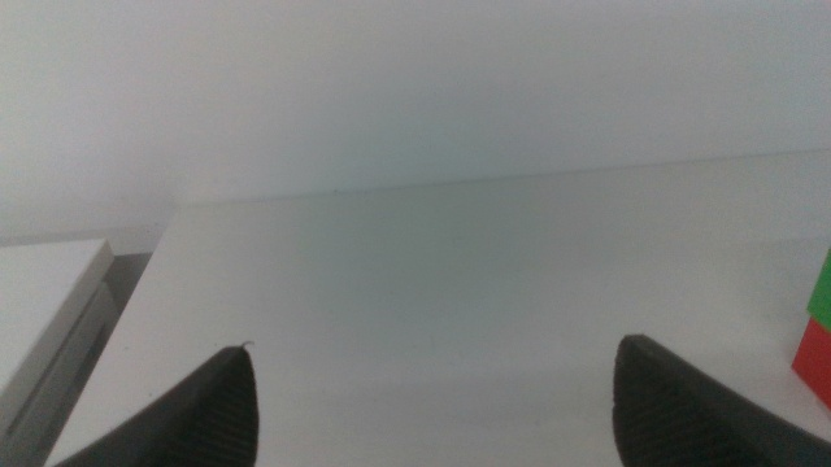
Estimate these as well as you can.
* **the green cube sideways correction:** Right by 22.7 cm
* **the green cube distance to camera:** 33.5 cm
